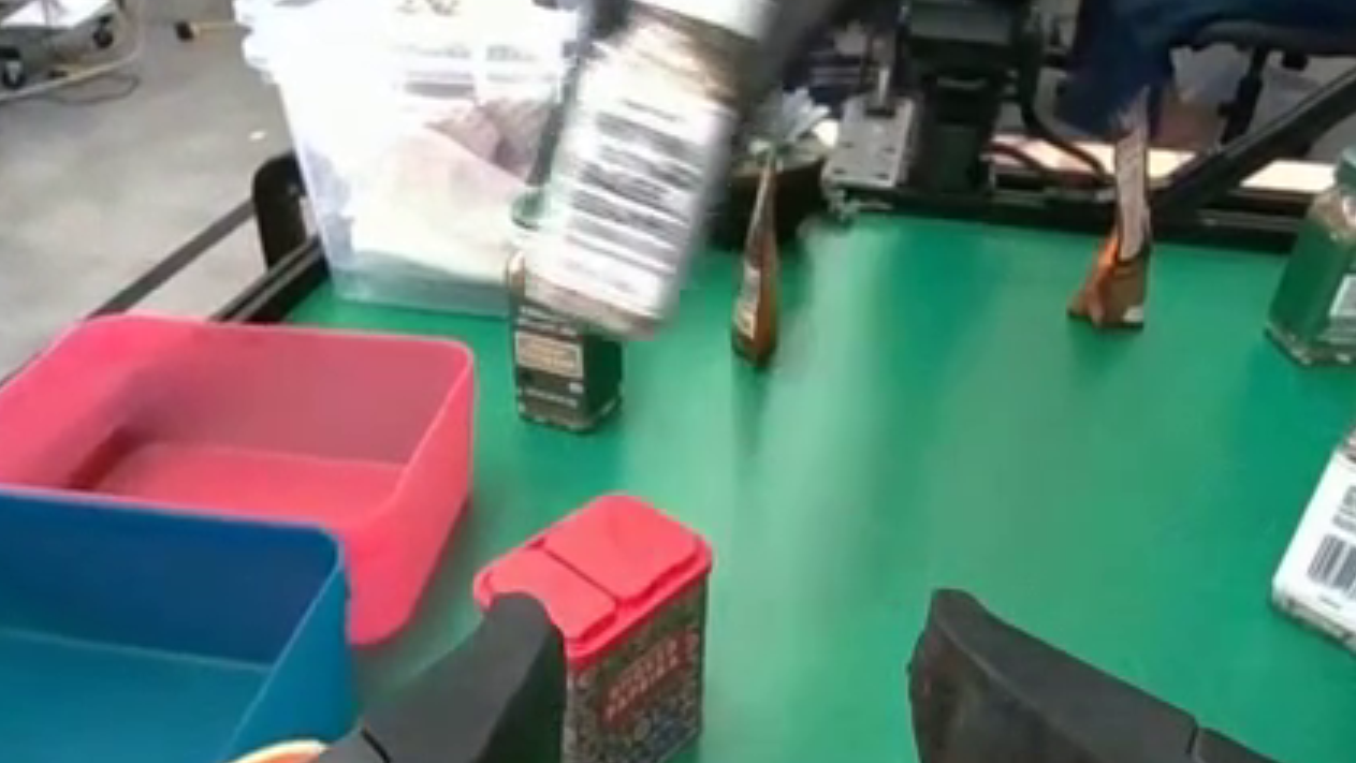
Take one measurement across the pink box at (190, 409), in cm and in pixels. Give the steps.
Actual span ≈ 20.1 cm
Edges: (44, 353), (459, 513)
Apparent span = √((459 - 44)² + (513 - 353)²) = 445 px
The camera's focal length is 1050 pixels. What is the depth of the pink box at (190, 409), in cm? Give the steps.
Distance from the camera = focal length · actual span / apparent span = 1050 · 20.1 / 445 = 47.4 cm
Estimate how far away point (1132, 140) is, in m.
0.595
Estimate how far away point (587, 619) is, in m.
0.305
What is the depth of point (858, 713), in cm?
38.9
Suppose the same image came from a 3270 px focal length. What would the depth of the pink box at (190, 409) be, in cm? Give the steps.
Distance from the camera = focal length · actual span / apparent span = 3270 · 20.1 / 445 = 147.7 cm
